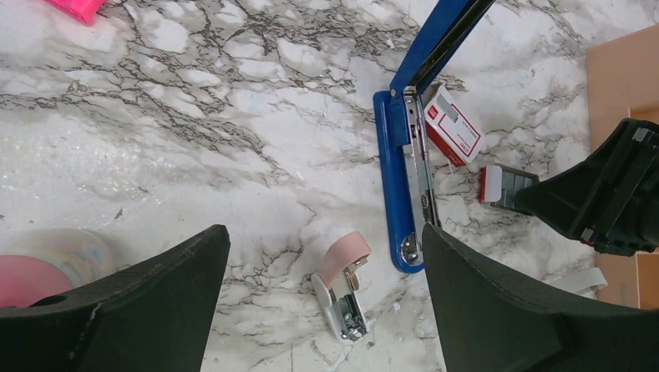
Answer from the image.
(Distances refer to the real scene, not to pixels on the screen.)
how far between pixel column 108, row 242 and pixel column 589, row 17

21.8 inches.

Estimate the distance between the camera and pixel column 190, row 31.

9.5 inches.

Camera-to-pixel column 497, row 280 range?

3.4 inches.

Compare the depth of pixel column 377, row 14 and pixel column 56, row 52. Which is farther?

Pixel column 377, row 14.

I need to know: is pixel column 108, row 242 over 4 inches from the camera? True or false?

True.

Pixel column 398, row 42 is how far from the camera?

12.2 inches.

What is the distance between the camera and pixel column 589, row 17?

16.9 inches.

